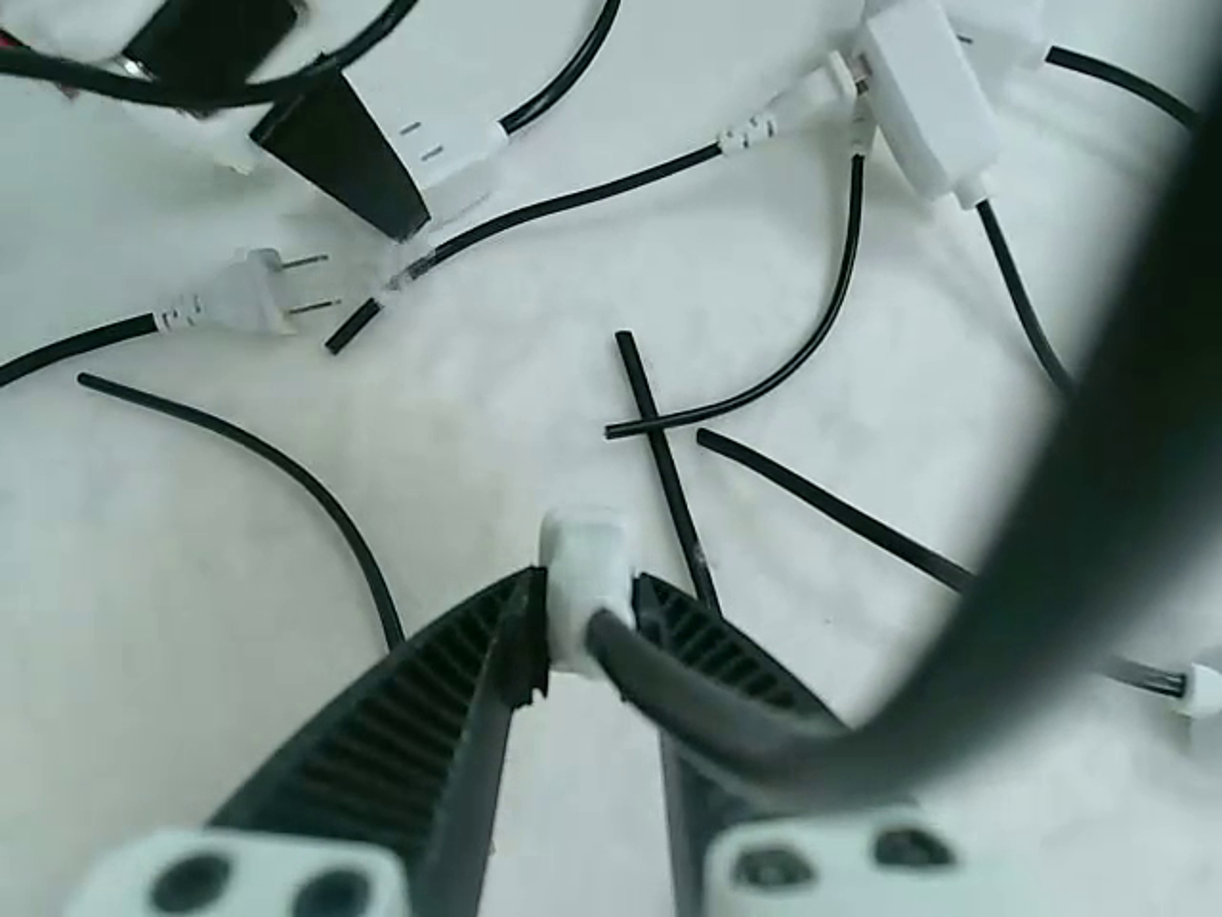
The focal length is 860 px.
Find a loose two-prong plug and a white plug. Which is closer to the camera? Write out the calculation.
Loose two-prong plug: at (239, 295), depth ~ 24.2 cm
White plug: at (577, 558), depth ~ 12.4 cm
Depths: 12.4 < 24.2
Closer: white plug
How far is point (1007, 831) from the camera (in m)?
0.194
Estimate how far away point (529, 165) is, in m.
0.261
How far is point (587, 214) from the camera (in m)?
0.254
